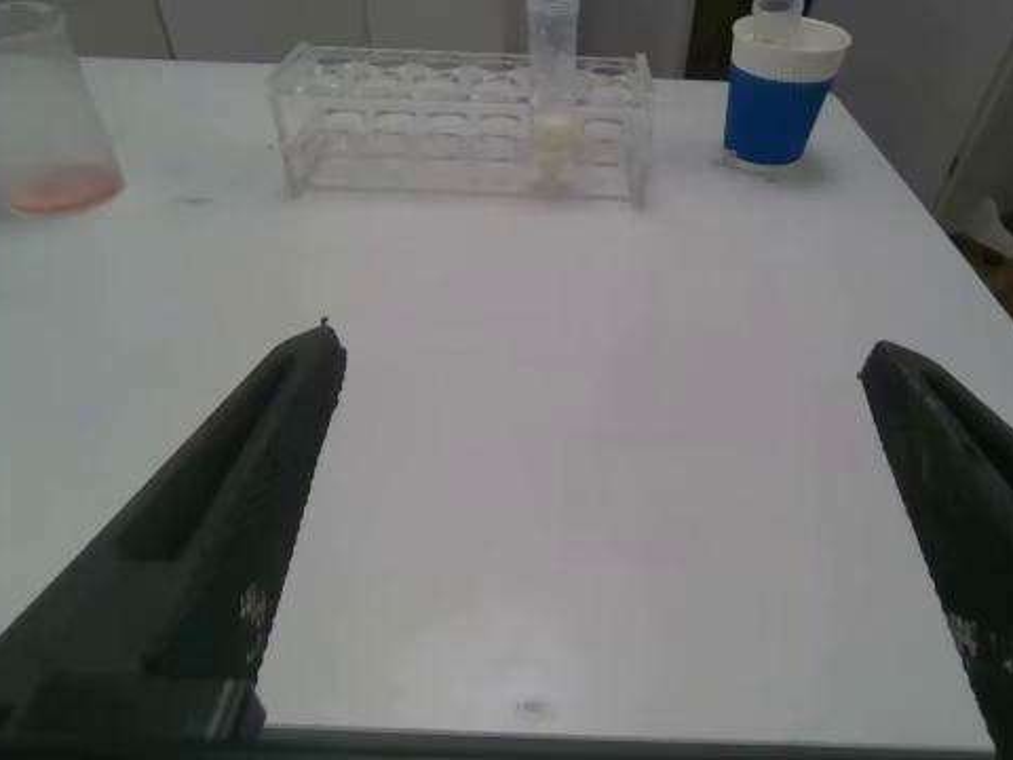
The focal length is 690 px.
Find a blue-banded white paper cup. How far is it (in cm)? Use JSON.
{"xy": [784, 72], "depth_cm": 44.5}
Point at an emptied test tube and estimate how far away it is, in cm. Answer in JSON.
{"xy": [558, 98], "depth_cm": 43.6}
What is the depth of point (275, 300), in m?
0.37
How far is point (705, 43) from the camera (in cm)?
117.9
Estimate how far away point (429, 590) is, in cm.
24.7
